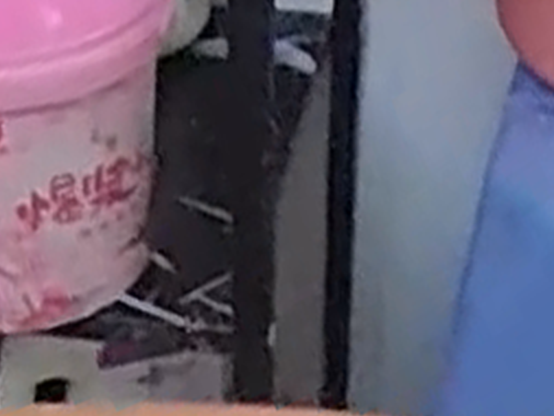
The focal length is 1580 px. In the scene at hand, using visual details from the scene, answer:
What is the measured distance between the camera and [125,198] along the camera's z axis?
2.092 ft

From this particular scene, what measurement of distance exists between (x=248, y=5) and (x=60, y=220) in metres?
0.111

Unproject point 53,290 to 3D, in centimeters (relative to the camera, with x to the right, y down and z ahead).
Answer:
(-8.9, 3.3, 63.2)

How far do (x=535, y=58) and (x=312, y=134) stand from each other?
35.3 centimetres

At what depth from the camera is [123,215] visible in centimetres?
64.1

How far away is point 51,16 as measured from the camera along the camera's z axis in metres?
0.658

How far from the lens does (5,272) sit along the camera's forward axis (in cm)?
61.6

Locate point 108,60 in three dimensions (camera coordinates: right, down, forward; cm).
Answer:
(-6.3, -5.5, 58.7)

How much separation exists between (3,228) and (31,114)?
1.94 inches

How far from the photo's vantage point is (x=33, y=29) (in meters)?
0.657

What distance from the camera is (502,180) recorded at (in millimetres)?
602

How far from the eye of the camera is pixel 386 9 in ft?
2.890

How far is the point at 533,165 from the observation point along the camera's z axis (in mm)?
595

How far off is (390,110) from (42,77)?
384 millimetres

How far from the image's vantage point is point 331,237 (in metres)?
0.971

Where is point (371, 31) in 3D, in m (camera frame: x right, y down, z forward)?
(0.053, -0.100, 0.893)
